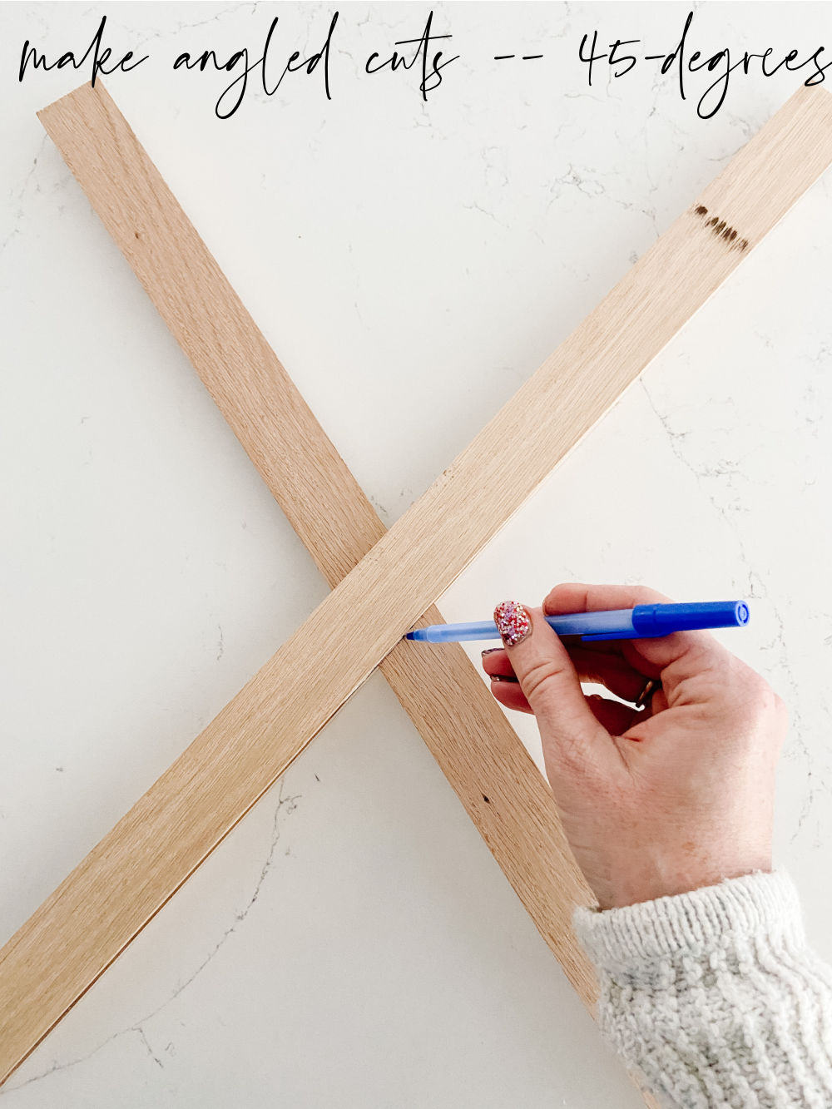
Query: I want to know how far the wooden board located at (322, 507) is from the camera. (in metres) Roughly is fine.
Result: 0.61 metres
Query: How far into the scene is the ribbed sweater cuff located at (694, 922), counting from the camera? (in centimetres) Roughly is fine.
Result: 45 centimetres
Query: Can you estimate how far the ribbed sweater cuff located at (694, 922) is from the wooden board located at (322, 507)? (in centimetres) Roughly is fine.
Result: 30 centimetres
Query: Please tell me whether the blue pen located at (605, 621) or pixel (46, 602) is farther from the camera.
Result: Pixel (46, 602)
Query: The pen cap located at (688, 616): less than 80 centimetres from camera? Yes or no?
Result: Yes
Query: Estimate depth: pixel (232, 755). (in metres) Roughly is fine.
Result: 0.57 metres
